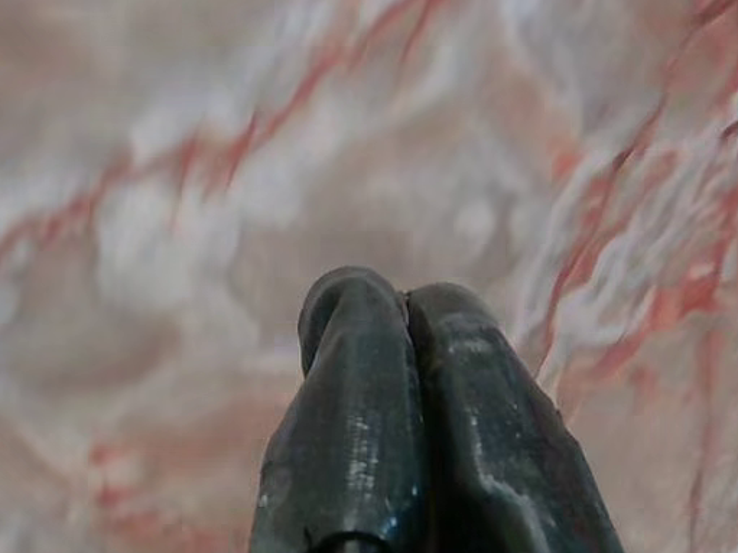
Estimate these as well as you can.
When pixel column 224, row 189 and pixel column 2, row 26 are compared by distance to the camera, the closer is pixel column 2, row 26.
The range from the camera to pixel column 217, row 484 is 10 in.
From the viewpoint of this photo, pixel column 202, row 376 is 10 in away.
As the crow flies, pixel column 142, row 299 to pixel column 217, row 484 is 4 in.
